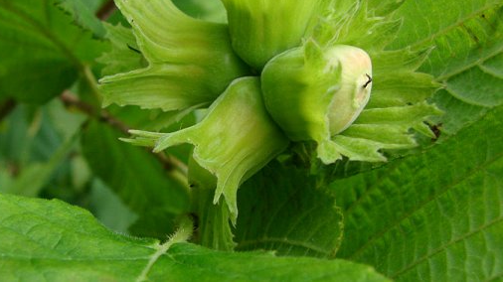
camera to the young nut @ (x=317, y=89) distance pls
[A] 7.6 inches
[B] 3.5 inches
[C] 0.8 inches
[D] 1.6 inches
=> A
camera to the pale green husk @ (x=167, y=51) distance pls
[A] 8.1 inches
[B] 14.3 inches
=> A
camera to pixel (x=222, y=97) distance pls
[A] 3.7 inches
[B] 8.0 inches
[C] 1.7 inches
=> B
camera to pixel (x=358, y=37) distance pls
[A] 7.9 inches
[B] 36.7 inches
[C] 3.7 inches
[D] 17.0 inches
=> A
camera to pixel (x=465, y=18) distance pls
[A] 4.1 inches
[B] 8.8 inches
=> B
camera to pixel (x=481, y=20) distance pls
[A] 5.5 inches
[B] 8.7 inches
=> B
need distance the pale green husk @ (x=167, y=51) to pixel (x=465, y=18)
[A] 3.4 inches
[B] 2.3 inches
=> B
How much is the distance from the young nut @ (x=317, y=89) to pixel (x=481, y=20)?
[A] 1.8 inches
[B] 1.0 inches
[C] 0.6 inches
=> A
